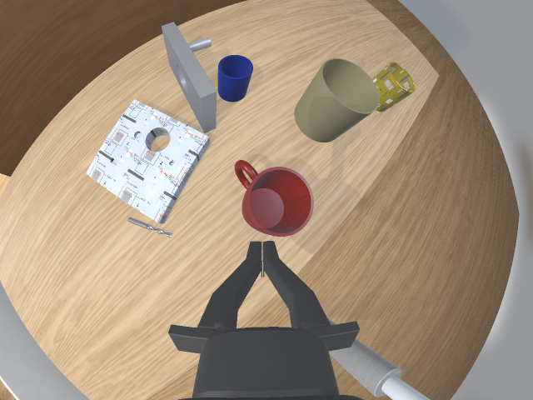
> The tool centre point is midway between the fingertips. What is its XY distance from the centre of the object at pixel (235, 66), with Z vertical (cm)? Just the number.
24.2
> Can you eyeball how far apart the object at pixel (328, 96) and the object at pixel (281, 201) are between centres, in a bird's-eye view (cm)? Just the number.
19.0
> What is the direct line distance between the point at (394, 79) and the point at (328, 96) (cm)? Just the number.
19.2
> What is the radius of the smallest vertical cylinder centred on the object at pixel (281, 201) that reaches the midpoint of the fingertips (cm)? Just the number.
5.2
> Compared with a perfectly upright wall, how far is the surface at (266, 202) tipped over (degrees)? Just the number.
90
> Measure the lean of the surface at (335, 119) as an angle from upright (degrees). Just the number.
1
